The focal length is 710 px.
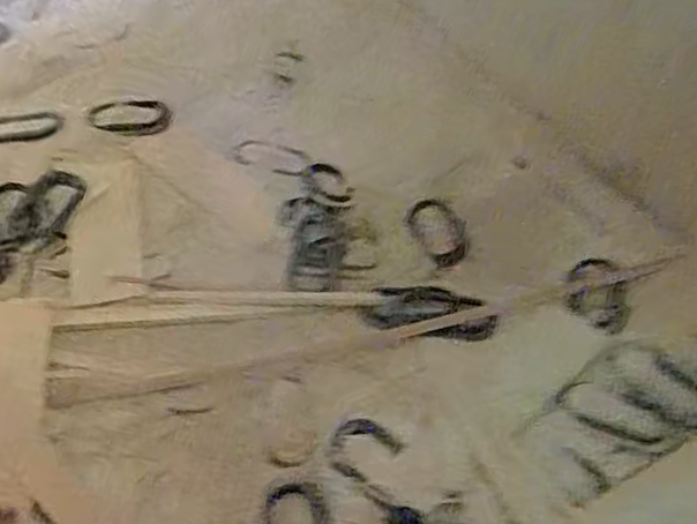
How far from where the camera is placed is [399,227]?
79.3 centimetres

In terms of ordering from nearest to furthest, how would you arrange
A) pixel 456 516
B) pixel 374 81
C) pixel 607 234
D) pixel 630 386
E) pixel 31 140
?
1. pixel 456 516
2. pixel 630 386
3. pixel 607 234
4. pixel 31 140
5. pixel 374 81

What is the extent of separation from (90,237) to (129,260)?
0.059m

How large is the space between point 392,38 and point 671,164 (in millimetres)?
405

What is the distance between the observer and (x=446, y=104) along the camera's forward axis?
0.914 meters

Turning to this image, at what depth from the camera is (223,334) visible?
0.683 m

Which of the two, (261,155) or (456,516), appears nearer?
(456,516)

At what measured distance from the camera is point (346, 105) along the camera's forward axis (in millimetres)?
928

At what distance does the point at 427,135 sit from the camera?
89.9 centimetres

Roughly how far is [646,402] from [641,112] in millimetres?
357

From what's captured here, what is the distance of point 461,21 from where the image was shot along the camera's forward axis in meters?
0.940

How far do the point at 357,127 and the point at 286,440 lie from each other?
453 millimetres

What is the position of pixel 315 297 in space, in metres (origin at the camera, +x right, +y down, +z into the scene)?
(-0.033, 0.035, 0.708)

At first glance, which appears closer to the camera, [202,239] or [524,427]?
[524,427]

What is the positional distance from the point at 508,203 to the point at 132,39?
1.810 ft

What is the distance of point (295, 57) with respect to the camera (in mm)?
952

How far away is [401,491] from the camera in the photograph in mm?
557

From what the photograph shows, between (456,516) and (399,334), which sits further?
(399,334)

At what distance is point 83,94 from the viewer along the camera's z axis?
0.929 m

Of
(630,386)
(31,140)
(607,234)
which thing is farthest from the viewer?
(31,140)

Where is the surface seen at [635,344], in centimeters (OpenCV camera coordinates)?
(26.7, 7.7, 64.8)

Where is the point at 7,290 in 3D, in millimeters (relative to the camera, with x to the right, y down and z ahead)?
(-332, 28, 704)

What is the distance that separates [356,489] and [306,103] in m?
0.539
